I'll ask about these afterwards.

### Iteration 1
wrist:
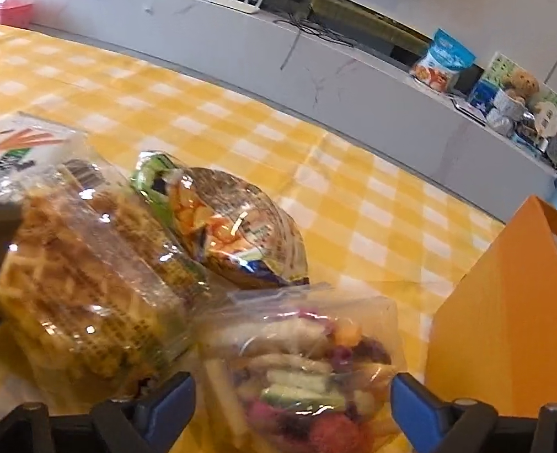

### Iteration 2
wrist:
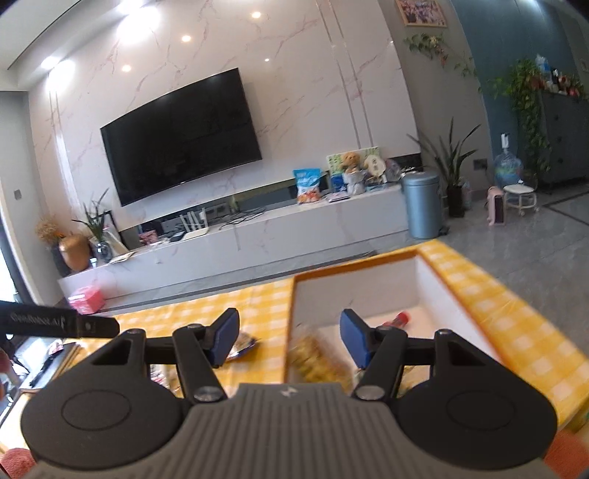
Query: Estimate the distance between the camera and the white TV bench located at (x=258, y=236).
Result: 71.1 inches
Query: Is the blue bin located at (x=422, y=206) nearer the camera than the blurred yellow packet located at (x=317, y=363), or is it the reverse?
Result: the blurred yellow packet
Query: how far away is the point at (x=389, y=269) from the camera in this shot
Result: 16.9 inches
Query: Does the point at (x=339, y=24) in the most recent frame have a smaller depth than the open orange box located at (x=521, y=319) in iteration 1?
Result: no
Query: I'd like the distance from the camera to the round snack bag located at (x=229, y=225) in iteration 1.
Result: 7.9 inches
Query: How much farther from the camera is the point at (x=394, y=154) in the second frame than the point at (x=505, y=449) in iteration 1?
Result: 70.3 inches
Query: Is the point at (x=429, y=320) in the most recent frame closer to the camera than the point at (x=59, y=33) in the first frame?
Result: yes
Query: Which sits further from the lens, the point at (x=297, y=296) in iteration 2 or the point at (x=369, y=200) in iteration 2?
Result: the point at (x=369, y=200) in iteration 2
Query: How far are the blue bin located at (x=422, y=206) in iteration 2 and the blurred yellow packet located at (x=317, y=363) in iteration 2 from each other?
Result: 60.0 inches
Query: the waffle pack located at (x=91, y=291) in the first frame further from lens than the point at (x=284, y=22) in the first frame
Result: no
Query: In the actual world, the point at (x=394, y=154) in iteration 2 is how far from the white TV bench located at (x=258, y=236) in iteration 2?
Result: 45.5 inches
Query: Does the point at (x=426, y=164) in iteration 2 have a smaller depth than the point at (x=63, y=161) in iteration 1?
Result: no
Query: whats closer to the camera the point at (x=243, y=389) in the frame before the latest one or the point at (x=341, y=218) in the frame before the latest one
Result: the point at (x=243, y=389) in the frame before the latest one
